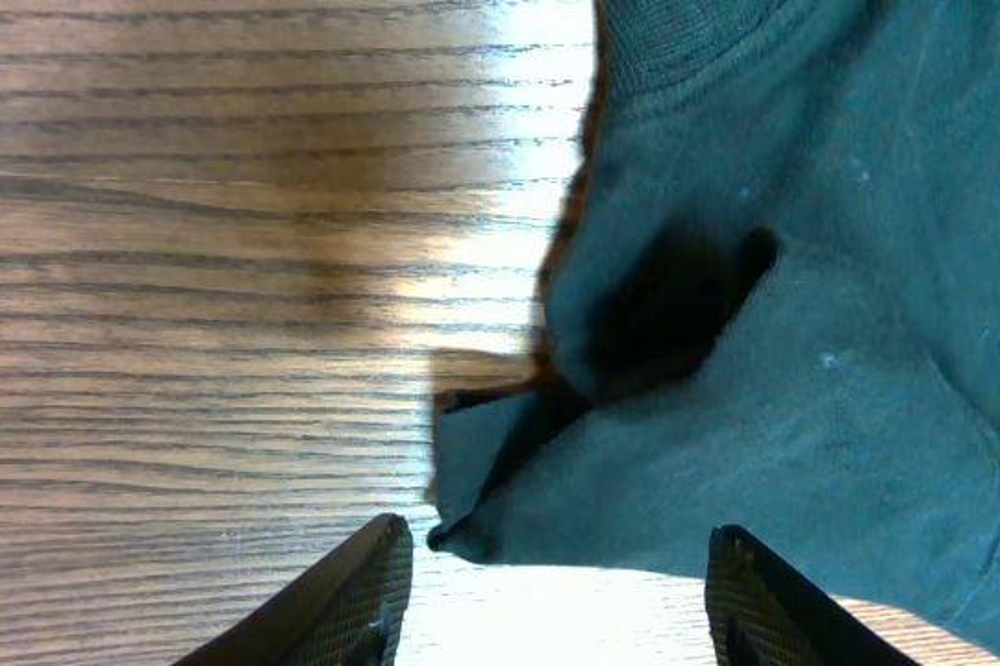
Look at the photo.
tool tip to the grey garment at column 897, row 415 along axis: 2.1 inches.
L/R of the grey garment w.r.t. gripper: Right.
